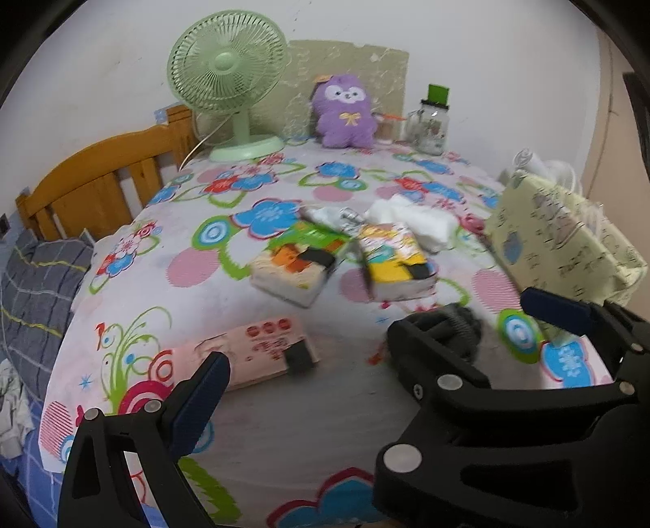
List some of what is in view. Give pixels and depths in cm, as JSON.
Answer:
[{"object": "grey pouch", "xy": [458, 325], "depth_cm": 12.7}, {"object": "pink pack", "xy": [243, 357], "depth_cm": 14.1}]

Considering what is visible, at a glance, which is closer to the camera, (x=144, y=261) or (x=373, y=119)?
(x=144, y=261)

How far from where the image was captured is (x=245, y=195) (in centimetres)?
31.4

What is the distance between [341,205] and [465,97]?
656mm

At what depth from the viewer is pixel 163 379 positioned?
5.21 inches

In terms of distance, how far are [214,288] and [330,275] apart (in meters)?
0.096

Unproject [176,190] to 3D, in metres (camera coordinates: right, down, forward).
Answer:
(-0.252, -0.156, 0.342)

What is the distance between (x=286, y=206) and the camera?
0.288 m

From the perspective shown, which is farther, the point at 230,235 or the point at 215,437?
the point at 230,235

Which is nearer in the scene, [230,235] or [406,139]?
[230,235]

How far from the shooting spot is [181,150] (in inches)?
19.73

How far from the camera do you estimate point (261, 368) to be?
13.7cm

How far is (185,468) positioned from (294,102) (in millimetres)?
705

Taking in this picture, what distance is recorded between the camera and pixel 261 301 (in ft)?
0.604

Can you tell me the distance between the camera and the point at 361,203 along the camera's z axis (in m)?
0.299

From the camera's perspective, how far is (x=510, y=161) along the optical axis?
0.666 meters

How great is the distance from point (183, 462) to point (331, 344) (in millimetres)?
122

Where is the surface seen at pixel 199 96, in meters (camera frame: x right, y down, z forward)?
(-0.223, -0.326, 0.300)
